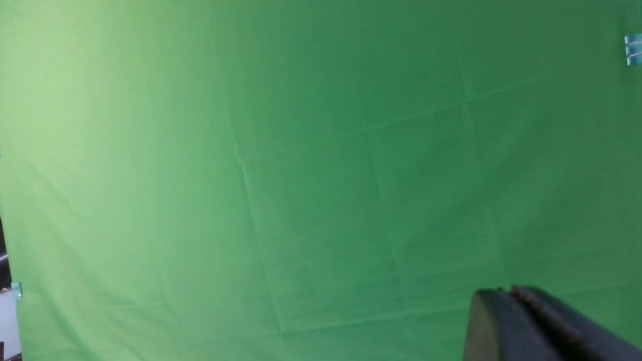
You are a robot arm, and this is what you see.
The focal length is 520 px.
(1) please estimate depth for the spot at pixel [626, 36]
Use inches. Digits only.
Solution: 23.8
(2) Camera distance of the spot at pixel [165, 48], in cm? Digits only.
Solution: 79.0
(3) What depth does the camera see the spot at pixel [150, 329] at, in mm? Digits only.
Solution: 825
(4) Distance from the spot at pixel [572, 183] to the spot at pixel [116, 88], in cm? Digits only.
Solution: 66.3
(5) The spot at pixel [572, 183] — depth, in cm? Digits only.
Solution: 63.0
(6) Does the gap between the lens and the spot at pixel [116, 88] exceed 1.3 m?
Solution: no
